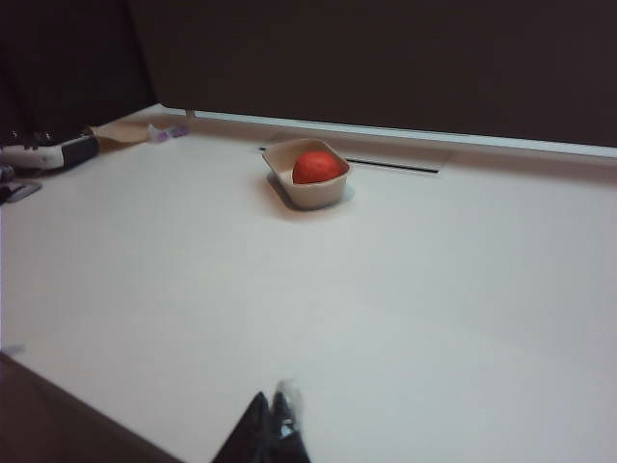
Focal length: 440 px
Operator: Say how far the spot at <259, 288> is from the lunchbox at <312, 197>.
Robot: 18.0 cm.
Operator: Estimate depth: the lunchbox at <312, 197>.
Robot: 63.6 cm.
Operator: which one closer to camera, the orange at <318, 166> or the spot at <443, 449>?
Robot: The spot at <443, 449>.
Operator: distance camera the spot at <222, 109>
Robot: 106.0 cm.
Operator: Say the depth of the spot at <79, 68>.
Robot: 111.2 cm.
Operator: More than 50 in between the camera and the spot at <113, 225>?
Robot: No.
